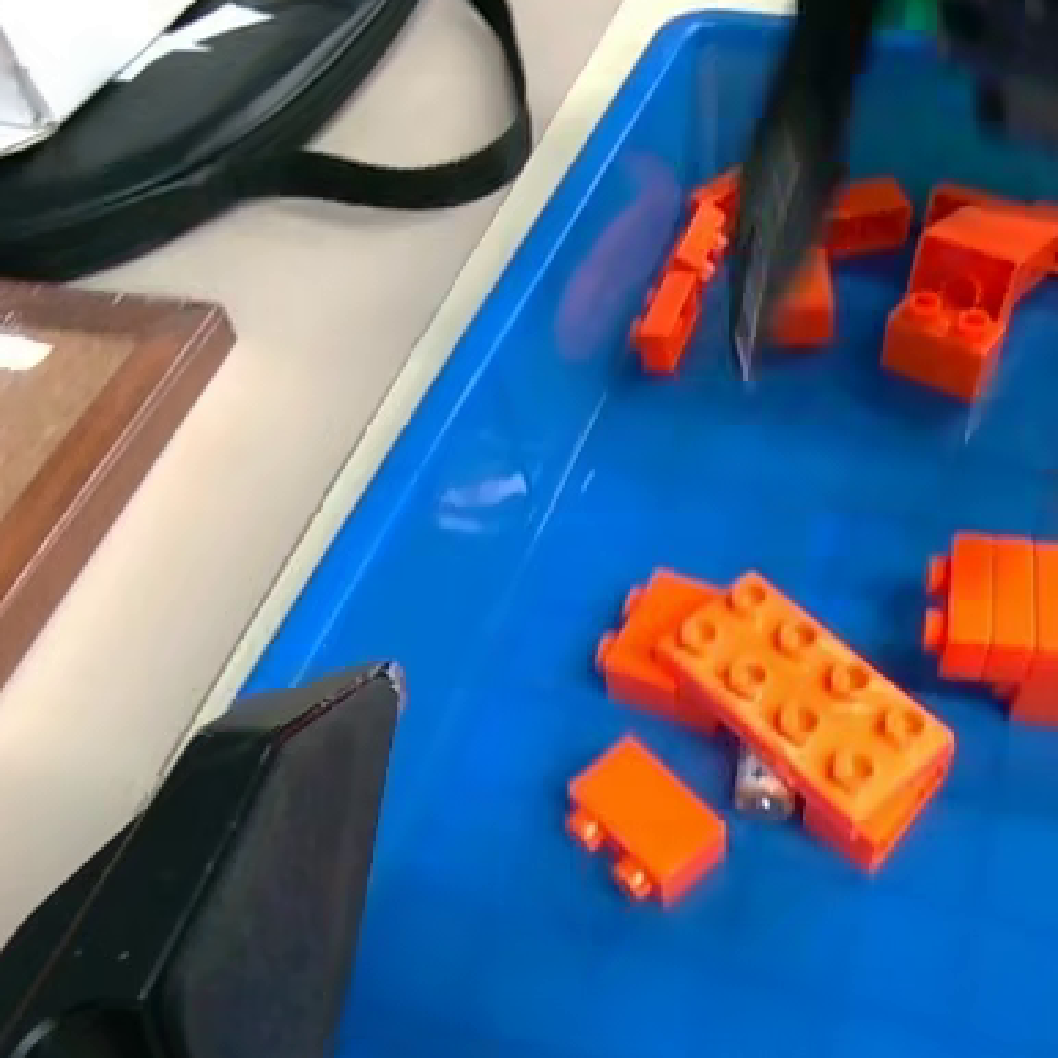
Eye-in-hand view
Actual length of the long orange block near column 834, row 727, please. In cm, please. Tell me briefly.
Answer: In real life, the long orange block near column 834, row 727 is about 6 centimeters long.
